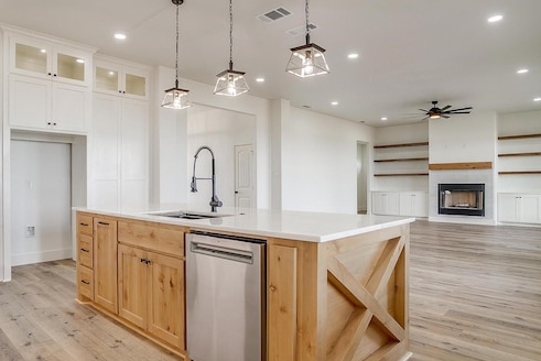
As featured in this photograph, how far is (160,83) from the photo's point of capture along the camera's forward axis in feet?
18.5

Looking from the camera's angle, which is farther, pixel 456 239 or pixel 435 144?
pixel 435 144

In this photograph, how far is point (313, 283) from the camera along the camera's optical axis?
63.2 inches

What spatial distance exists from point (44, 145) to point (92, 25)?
1946mm

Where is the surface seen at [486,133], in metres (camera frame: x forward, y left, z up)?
(9.49, -5.47, 1.19)

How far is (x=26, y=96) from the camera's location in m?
4.17

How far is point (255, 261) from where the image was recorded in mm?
1770

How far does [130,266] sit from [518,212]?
31.7ft

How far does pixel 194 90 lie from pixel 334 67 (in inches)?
98.1

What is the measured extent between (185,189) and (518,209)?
8135mm

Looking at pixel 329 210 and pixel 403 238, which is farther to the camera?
pixel 329 210

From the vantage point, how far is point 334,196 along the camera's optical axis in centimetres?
995

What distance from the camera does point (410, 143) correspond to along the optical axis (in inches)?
442

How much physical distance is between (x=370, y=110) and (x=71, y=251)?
7.42 meters

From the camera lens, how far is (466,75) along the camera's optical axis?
252 inches

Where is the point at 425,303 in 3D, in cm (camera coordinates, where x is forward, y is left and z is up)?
(341, -144, -115)

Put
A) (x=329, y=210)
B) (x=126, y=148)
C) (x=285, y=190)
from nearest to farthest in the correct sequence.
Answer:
1. (x=126, y=148)
2. (x=285, y=190)
3. (x=329, y=210)

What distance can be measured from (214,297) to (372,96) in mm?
6755

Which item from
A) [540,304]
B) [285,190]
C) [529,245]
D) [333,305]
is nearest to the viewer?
[333,305]

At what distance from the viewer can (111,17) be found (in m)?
3.93

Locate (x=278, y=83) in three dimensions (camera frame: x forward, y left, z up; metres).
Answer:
(6.67, -0.13, 1.81)

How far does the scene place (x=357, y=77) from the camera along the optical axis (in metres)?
6.39

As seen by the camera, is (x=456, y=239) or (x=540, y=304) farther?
(x=456, y=239)
